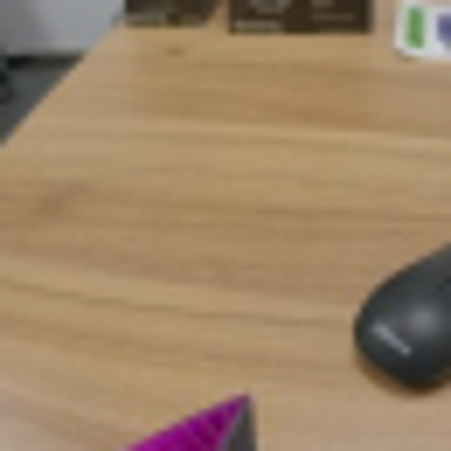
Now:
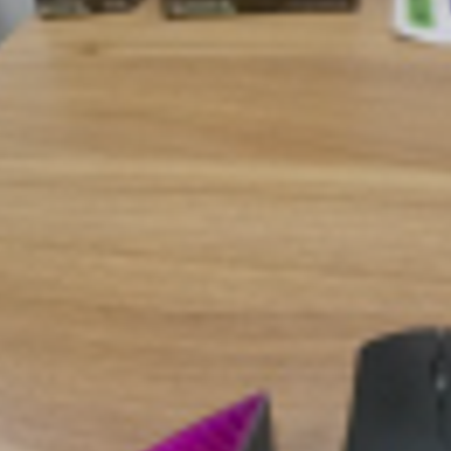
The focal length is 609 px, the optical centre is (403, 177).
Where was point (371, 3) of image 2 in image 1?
[380, 29]
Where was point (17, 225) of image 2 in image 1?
[136, 159]
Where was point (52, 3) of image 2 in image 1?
[139, 14]
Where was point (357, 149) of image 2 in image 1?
[365, 122]
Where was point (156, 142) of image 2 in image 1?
[231, 113]
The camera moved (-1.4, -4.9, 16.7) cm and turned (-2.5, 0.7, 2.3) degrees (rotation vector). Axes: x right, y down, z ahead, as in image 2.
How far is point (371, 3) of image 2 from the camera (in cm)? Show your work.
Match in image 1: (380, 29)
Lens distortion: too large to triangulate
Depth by eye ≈ 44.0 cm
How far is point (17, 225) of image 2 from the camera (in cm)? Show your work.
Match in image 1: (136, 159)
Lens distortion: too large to triangulate
Depth by eye ≈ 26.2 cm
